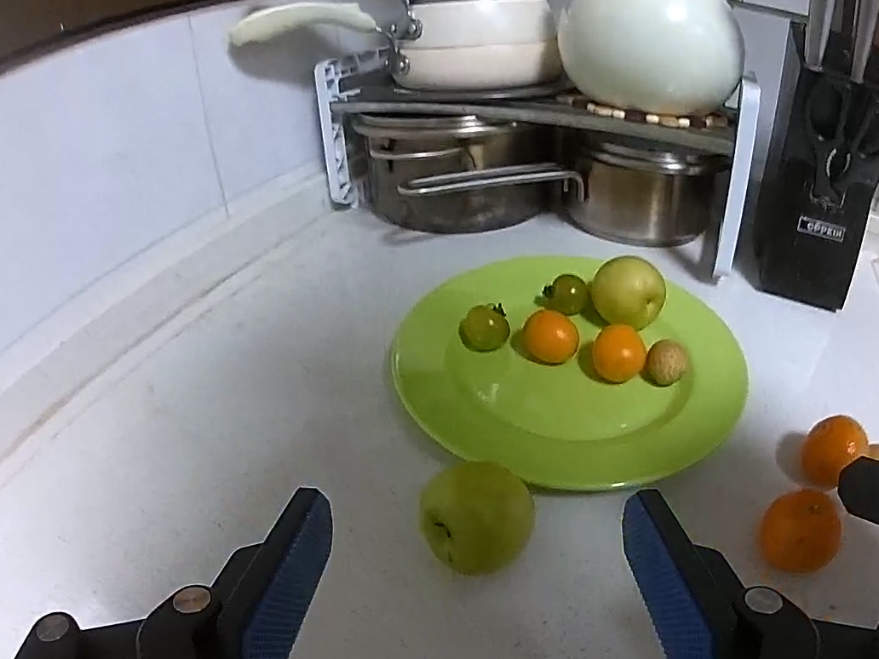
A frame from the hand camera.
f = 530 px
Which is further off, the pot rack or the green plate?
the pot rack
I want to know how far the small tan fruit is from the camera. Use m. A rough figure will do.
0.30 m
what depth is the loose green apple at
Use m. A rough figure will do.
0.20 m
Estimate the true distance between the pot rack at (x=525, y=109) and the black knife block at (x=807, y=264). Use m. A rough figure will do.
0.26 m
